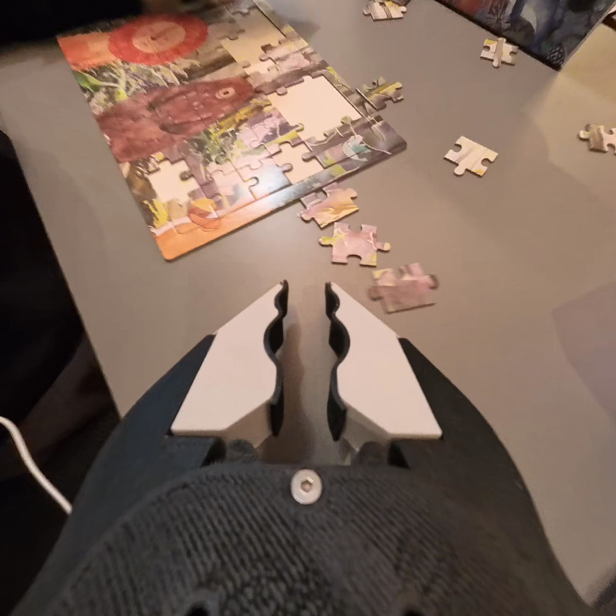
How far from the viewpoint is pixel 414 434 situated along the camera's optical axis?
63mm

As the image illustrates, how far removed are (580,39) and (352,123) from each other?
22.6cm

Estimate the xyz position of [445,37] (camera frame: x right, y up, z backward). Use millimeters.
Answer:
(145, 285, -273)

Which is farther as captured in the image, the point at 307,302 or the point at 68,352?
the point at 68,352

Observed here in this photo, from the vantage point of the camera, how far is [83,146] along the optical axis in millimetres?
216

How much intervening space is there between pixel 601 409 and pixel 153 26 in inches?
19.76

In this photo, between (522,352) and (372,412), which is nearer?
(372,412)

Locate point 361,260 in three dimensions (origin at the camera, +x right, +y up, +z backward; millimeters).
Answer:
(38, 34, -182)

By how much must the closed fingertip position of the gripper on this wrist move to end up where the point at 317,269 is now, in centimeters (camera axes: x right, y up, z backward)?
(0.6, 1.2, -2.8)

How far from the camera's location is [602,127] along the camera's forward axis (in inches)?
8.94

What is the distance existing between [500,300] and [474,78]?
0.767ft

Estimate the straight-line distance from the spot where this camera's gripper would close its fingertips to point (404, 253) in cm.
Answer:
8.0

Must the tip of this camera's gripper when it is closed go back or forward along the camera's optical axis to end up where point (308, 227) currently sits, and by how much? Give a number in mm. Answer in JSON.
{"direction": "forward", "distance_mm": 39}

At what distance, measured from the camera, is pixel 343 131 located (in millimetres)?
225

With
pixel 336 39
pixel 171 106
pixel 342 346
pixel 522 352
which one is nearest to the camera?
pixel 342 346

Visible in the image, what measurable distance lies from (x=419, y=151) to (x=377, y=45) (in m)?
0.15

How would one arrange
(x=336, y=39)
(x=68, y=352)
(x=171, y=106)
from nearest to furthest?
(x=68, y=352) < (x=171, y=106) < (x=336, y=39)

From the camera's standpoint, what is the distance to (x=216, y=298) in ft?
0.56

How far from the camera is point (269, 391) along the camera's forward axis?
0.07m

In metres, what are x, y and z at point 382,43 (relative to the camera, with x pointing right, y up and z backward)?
(0.077, 0.274, -0.268)

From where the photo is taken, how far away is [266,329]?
0.317 ft

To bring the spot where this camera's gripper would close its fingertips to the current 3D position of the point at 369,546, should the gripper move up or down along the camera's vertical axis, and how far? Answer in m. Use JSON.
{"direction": "down", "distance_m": 0.054}

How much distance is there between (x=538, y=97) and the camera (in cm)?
24.3

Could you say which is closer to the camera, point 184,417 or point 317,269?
point 184,417

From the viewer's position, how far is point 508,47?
26.5cm

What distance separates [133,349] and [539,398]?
246mm

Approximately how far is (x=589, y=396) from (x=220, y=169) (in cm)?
29.3
